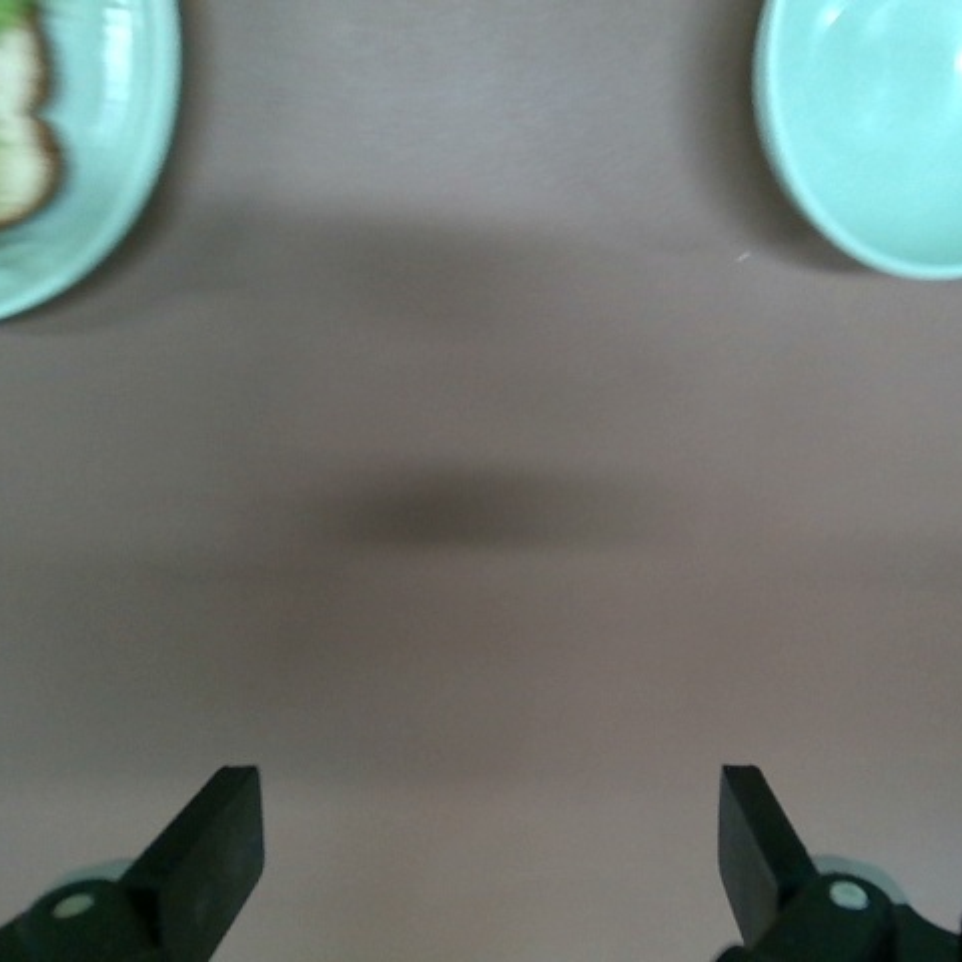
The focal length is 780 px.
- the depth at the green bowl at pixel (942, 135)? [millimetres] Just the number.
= 280
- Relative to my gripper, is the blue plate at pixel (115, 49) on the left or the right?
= left
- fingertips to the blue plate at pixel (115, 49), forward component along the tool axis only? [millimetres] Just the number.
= 99
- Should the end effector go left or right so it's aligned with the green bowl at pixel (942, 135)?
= right
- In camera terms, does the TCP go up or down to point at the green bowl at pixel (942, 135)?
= up
